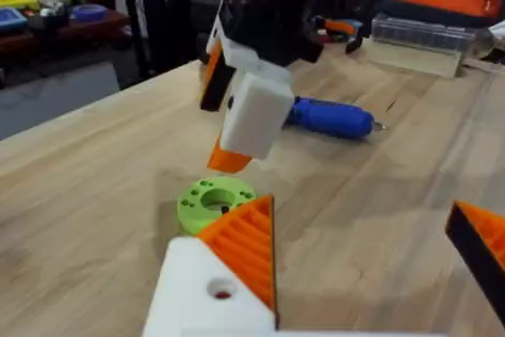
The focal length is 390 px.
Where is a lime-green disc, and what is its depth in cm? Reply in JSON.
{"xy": [216, 192], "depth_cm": 44.2}
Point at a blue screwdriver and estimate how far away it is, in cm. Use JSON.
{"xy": [335, 118], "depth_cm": 55.3}
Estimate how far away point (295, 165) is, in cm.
51.6
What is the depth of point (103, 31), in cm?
141.3
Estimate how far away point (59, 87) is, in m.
1.422
